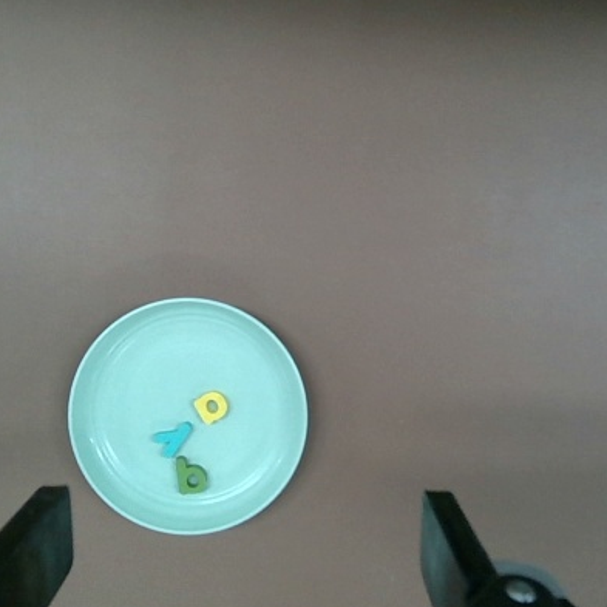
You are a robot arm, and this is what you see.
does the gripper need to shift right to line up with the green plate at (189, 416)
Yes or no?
no
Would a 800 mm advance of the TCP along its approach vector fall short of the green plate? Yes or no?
no
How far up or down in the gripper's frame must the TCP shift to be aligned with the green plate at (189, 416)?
93 mm down
